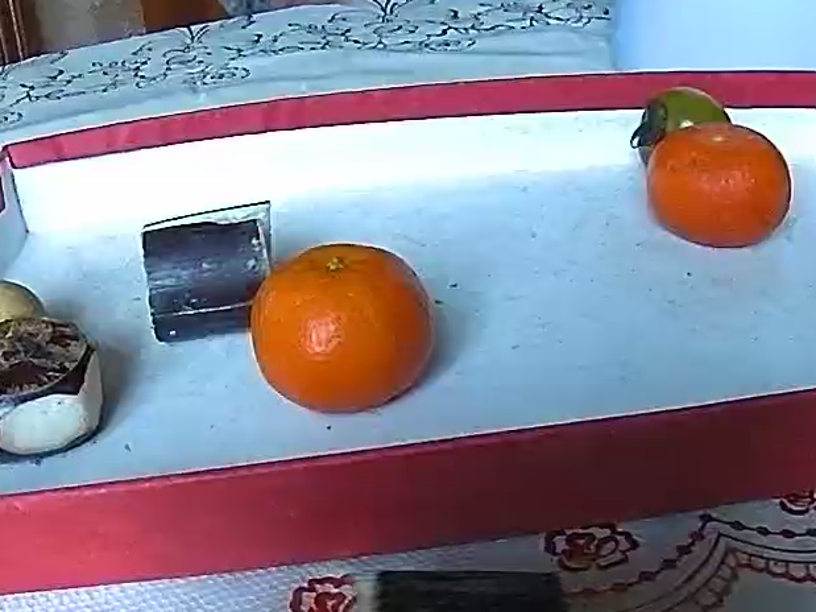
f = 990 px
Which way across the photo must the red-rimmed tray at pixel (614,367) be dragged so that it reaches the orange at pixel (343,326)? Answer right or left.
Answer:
left
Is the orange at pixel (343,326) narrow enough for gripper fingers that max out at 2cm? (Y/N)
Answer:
N
